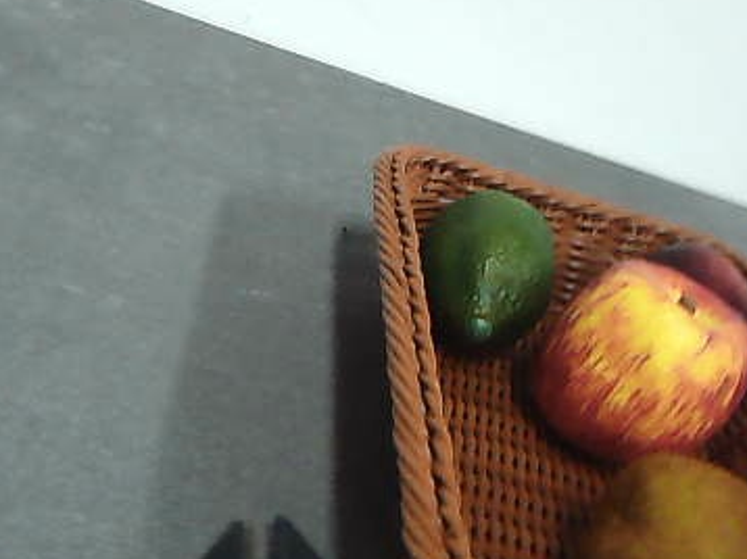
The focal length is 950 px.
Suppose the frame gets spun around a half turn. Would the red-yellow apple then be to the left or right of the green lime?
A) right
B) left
B)
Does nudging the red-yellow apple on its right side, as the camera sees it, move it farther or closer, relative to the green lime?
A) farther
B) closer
B)
